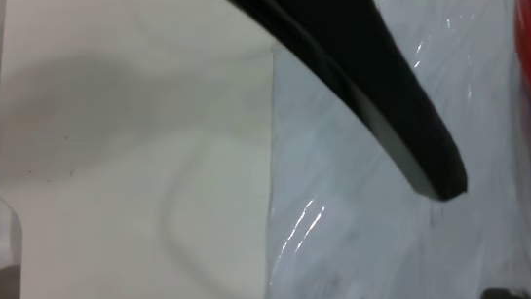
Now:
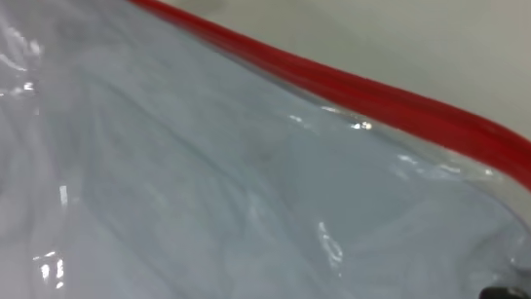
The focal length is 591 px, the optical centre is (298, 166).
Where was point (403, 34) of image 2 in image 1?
out of view
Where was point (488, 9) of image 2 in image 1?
out of view
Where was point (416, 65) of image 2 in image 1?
out of view
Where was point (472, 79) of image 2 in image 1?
out of view
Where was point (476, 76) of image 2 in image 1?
out of view
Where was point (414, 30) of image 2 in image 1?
out of view
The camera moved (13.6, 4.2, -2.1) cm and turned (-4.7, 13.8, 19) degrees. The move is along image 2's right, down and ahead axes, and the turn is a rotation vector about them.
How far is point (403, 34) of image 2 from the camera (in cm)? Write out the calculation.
In image 1: out of view, so can't triangulate
Estimated depth ≈ 30.0 cm
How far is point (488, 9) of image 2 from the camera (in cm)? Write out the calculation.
In image 1: out of view, so can't triangulate
Estimated depth ≈ 29.6 cm
